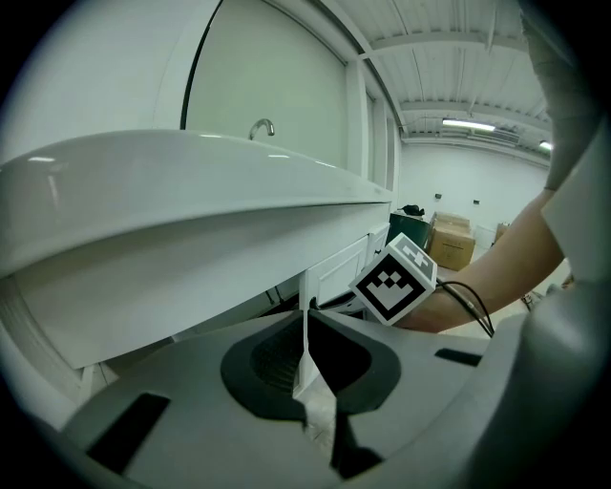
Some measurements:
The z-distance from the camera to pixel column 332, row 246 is 263 millimeters.
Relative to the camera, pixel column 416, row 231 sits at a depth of 808 millimeters.
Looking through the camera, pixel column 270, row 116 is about 706 millimeters away.
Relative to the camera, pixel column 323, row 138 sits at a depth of 1123 millimeters.
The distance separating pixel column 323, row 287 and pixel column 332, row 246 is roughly 80 millimeters.
